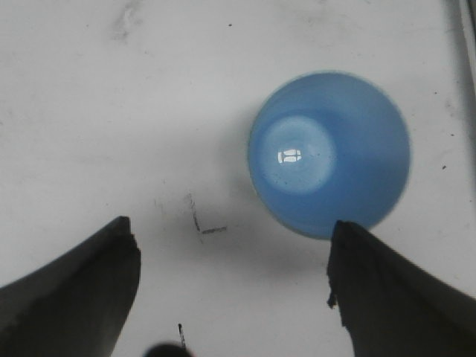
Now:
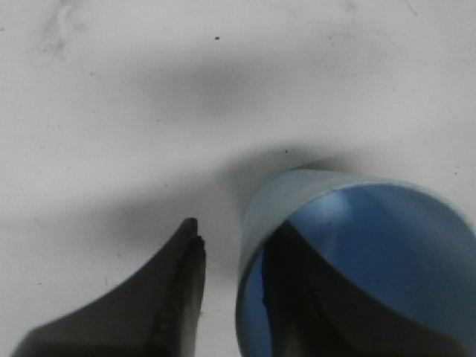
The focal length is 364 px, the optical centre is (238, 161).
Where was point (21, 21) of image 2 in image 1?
[100, 19]
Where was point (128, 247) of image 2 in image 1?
[171, 174]
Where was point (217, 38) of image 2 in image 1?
[230, 25]
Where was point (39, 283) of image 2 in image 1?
[108, 202]
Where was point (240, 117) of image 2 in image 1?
[248, 78]
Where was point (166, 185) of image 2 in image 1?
[197, 128]
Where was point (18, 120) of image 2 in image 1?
[96, 85]
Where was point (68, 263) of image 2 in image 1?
[129, 187]
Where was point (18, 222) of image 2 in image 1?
[95, 157]
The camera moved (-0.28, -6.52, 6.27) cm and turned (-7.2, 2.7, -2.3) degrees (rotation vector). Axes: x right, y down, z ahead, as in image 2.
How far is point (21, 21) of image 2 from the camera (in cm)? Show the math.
Same point in image 1: (100, 19)
Lens distortion: small
Without the rotation = (100, 19) rotated by (7.2, -2.7, 2.3) degrees = (78, -47)
Parallax in y = -47 - 21 = -68 px
Pixels from centre = -47 - 161 = -208 px
Depth = (focal length * move down - pixels from centre * move ahead) / parallax = (364 * (-6.52) - (-208) * 6.27) / (-68) = (-2373.28 - (-1304.16)) / (-68) = -1069.12 / (-68) = 15.7 cm
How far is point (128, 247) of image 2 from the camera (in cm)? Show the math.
Same point in image 1: (171, 174)
Lens distortion: small
Without the rotation = (171, 174) rotated by (7.2, -2.7, 2.3) degrees = (153, 125)
Parallax in y = 125 - 247 = -122 px
Pixels from centre = 125 - 161 = -36 px
Depth = (focal length * move down - pixels from centre * move ahead) / parallax = (364 * (-6.52) - (-36) * 6.27) / (-122) = (-2373.28 - (-225.72)) / (-122) = -2147.56 / (-122) = 17.6 cm
